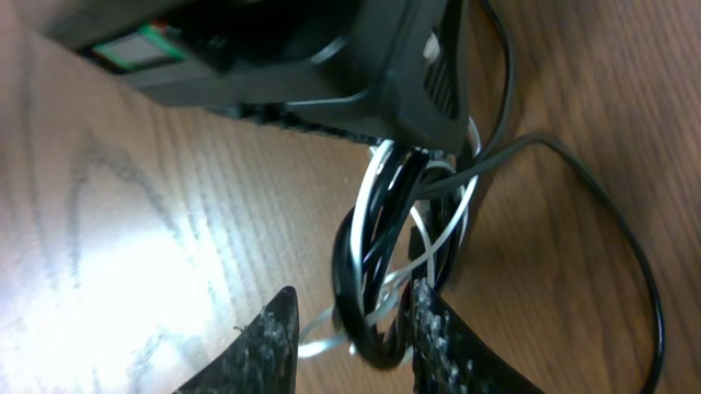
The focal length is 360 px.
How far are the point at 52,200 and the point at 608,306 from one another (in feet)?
1.07

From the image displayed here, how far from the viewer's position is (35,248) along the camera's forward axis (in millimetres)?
208

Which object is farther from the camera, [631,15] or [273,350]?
[631,15]

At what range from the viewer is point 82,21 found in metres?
0.06

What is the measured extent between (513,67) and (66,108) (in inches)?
10.32

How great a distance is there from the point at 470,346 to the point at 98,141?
0.23 m

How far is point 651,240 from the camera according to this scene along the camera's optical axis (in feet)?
0.65

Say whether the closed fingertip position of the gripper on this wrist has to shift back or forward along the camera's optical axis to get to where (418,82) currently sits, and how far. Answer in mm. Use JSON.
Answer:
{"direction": "back", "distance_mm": 27}

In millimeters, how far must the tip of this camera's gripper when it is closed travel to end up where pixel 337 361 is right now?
122

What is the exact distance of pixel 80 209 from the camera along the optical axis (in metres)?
0.21

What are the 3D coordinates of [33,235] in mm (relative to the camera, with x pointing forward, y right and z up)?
(208, -186, -24)

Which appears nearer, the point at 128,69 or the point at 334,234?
the point at 128,69

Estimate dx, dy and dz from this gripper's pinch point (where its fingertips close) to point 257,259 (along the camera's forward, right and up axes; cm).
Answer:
(10.9, -5.1, -0.2)

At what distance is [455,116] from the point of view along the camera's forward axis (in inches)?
4.34

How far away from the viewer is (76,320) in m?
0.21

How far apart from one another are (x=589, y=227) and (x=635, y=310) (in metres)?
0.05

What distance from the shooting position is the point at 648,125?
199 millimetres

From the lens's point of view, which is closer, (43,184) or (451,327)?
(451,327)

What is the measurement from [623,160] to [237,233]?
224 mm

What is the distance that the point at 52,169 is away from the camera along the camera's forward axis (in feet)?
0.68

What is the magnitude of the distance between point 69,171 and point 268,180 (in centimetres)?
11.9

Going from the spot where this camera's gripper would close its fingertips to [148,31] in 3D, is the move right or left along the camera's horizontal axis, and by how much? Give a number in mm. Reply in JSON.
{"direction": "left", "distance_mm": 32}

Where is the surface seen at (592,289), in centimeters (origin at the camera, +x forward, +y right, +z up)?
(19.8, 13.7, -5.3)

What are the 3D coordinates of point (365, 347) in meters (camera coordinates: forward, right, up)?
(0.104, 0.005, -0.045)

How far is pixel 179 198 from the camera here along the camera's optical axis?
20.6 cm
